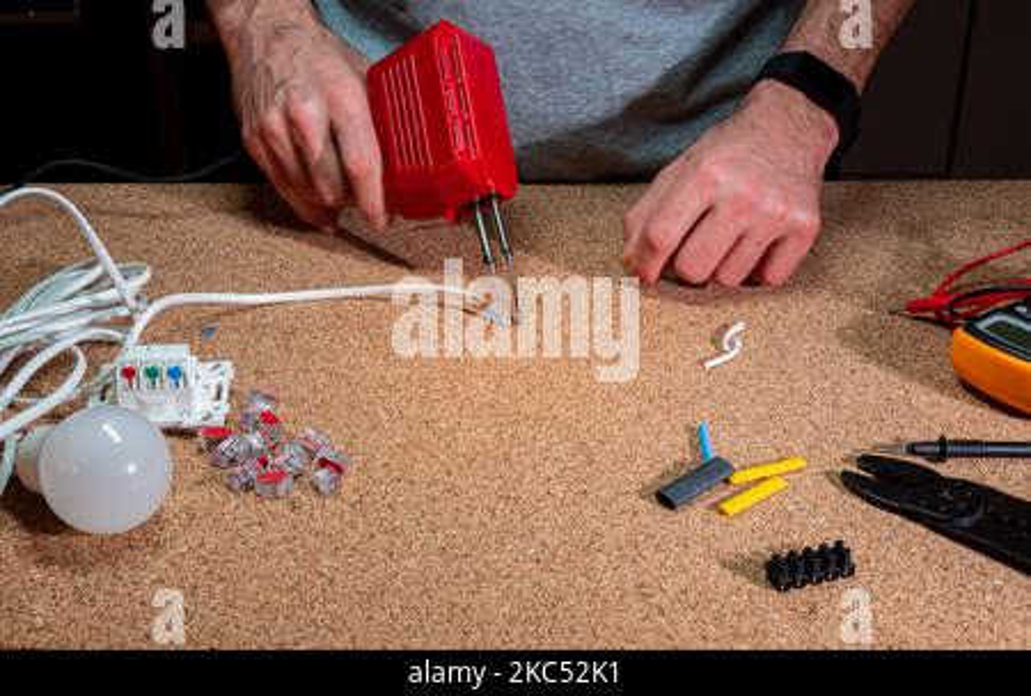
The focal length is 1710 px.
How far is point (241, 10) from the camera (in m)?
1.13
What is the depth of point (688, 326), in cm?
94.5
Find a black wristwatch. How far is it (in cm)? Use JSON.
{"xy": [821, 95], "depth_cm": 104.5}
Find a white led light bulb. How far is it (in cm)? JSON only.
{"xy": [104, 470], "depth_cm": 75.8}
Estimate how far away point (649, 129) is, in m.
1.19
